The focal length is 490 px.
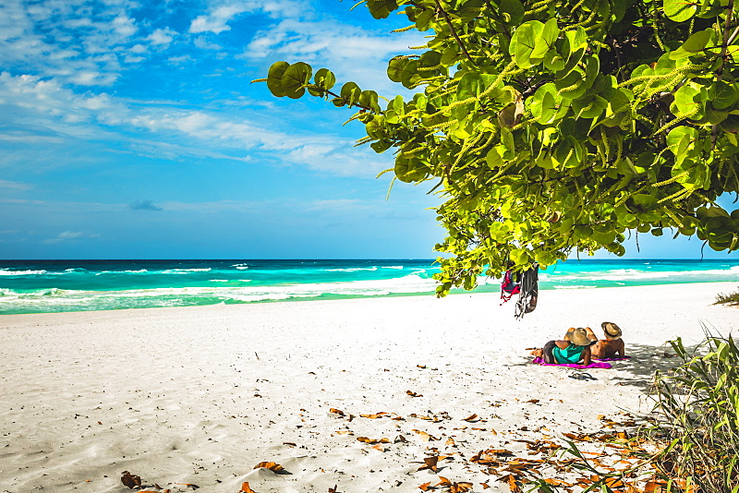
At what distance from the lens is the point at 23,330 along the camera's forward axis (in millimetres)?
14322

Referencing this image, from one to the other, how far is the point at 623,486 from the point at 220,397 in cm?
501

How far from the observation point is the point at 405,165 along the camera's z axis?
2390mm

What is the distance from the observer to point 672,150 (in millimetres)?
1752

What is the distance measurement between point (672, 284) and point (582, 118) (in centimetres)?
3866

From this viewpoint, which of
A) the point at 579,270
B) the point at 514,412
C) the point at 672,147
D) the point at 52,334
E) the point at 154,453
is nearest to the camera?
the point at 672,147

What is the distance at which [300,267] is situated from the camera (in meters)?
78.4

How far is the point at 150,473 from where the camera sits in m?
4.19

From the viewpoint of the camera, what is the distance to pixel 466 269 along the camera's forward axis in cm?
637

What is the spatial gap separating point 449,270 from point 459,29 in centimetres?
464

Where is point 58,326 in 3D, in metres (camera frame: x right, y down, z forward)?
(-9.54, 2.45, 15.05)

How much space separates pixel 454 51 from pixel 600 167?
0.90m

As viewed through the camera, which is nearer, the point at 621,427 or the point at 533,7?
the point at 533,7

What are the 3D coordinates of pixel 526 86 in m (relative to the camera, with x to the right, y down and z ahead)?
(0.58, -0.59, 1.78)

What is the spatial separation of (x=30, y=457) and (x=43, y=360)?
5.97 meters

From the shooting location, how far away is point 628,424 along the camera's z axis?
5149mm

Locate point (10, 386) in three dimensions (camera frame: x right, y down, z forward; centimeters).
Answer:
(-546, 213, 747)

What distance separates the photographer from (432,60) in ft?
6.98

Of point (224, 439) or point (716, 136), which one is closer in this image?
point (716, 136)

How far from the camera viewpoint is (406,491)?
3.79 meters

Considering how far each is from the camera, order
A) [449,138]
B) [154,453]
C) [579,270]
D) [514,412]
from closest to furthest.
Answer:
1. [449,138]
2. [154,453]
3. [514,412]
4. [579,270]

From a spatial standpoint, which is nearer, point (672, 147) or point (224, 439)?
point (672, 147)

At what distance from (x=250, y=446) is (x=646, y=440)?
12.1 ft
